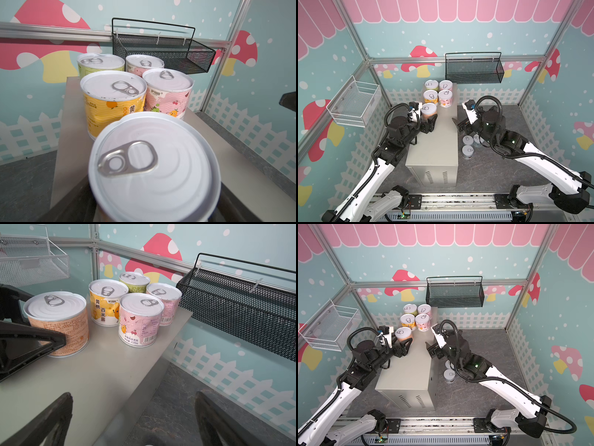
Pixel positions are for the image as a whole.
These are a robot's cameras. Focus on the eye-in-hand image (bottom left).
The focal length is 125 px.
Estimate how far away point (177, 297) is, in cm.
24.5
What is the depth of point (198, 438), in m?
0.429
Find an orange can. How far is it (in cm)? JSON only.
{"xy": [58, 324], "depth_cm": 15.6}
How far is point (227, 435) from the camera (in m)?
0.062
